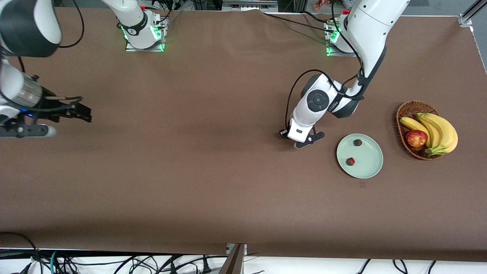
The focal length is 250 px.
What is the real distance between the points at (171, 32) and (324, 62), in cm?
80.0
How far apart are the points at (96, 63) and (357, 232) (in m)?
1.42
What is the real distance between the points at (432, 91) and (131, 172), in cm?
143.8
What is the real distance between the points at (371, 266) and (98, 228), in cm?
107.5
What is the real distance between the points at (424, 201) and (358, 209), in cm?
27.6
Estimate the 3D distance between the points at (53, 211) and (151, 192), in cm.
39.8
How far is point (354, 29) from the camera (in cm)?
67.0
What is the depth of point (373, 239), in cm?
97.4
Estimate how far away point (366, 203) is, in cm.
101.7
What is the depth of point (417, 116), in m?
1.12
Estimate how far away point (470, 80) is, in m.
1.21
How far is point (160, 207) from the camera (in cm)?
101.0
